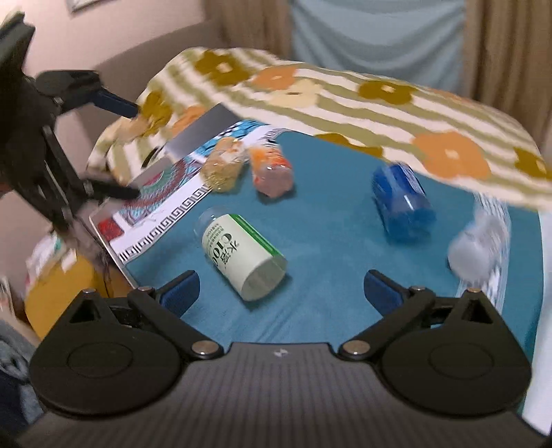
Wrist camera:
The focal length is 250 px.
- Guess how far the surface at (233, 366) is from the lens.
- 5.0 centimeters
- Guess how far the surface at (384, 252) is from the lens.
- 29.9 centimeters
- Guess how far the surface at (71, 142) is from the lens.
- 103.5 centimeters
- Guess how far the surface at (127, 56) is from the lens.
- 106.9 centimeters
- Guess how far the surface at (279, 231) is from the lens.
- 34.6 centimeters
